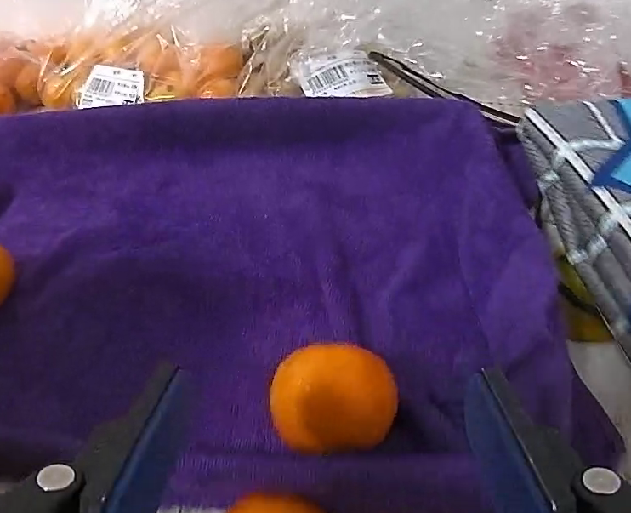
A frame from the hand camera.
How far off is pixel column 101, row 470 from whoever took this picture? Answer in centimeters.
I'd say 8 cm.
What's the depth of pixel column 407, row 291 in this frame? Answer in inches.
Depth: 9 in.
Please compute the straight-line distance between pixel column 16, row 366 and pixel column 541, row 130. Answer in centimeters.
Just about 27 cm.
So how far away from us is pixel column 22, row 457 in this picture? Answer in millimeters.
Approximately 160 mm.
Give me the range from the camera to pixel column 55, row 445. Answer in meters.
That's 0.16 m.
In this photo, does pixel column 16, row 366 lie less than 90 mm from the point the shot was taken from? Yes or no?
No
